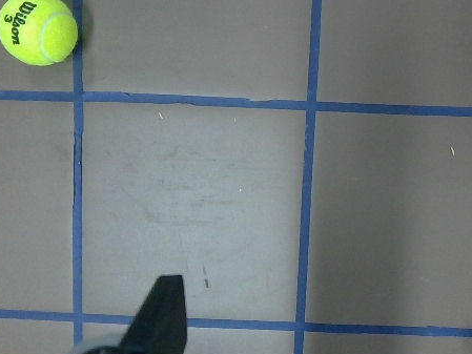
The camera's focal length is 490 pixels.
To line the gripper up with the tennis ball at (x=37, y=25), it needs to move 9.9 inches left.
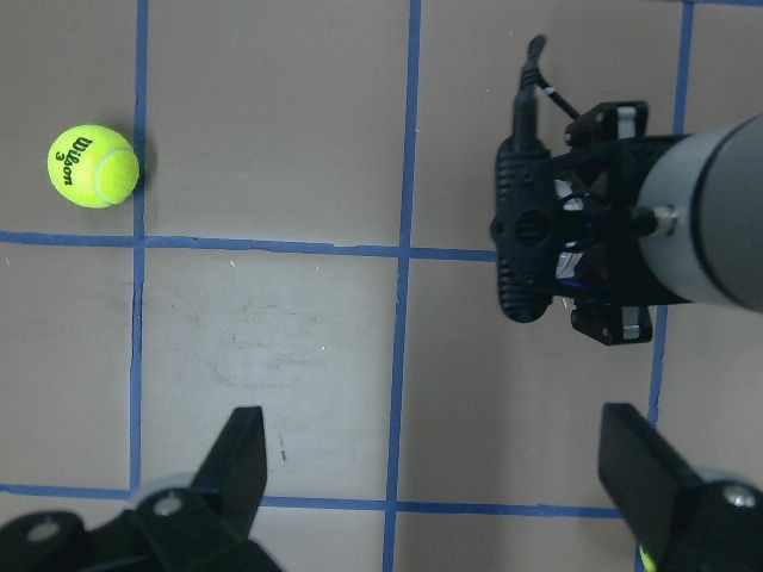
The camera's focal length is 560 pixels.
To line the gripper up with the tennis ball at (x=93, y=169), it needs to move 10.0 inches left.
